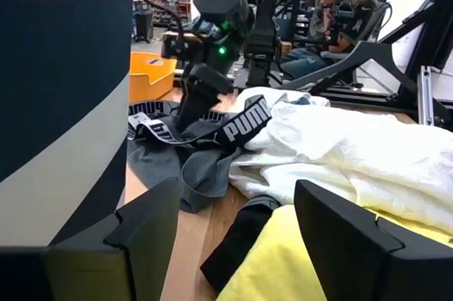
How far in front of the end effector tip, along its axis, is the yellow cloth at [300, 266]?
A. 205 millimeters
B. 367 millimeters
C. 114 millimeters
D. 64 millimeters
D.
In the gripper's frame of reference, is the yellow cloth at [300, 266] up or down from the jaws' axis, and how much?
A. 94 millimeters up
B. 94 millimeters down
B.
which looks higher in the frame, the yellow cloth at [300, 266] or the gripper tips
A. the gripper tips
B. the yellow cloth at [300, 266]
A.
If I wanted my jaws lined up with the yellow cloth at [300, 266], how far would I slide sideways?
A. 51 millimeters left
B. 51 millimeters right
B.
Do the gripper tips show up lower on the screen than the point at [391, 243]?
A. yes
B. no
B.
